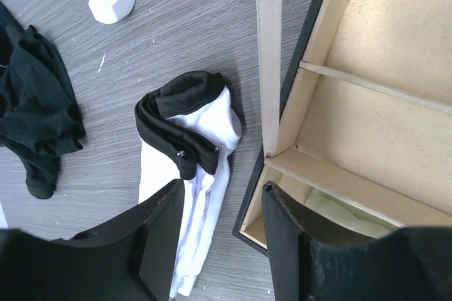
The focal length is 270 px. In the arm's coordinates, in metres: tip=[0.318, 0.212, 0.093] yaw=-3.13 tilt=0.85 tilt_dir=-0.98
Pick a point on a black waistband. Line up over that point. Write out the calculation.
Black waistband: pixel (195, 88)
Spot straight below the gripper: (248, 173)
Offset right in the picture ≈ -0.050 m
Offset up in the picture ≈ 0.056 m
Picture right, in the arm's axes = (cos(yaw), sin(yaw)) = (cos(-3.13), sin(-3.13)) = (-1.000, -0.012)
Picture up, in the arm's axes = (-sin(yaw), cos(yaw)) = (0.012, -1.000)
Move = offset right * picture right + offset up * picture up = -0.050 * (-1.000, -0.012) + 0.056 * (0.012, -1.000) = (0.051, -0.055) m
Goal = tip + move = (0.318, 0.212) + (0.051, -0.055) = (0.369, 0.157) m
Length of the move = sqrt(0.051^2 + (-0.055)^2) = 0.075 m
Lined up before the move (within 0.02 m)? 0.075 >= 0.02, so no
